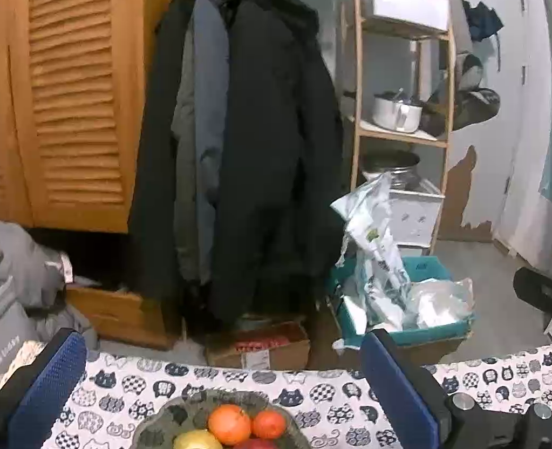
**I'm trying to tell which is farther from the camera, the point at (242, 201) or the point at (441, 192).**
the point at (441, 192)

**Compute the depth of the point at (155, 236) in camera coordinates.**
683 mm

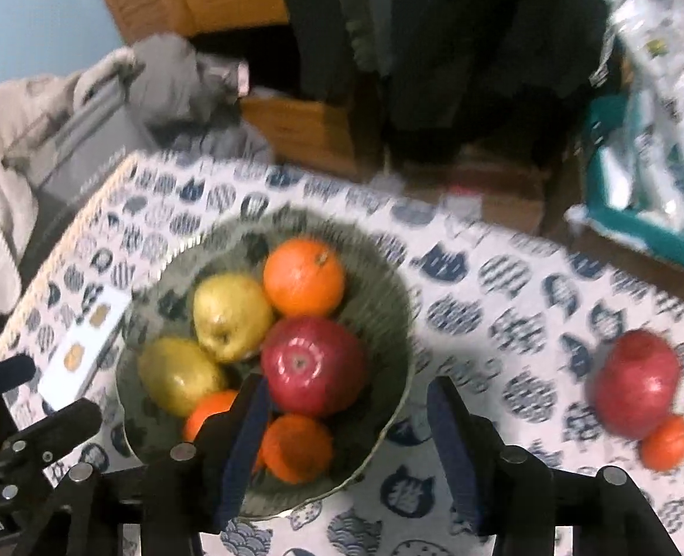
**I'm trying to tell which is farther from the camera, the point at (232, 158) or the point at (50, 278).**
the point at (232, 158)

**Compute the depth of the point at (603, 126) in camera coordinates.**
397 mm

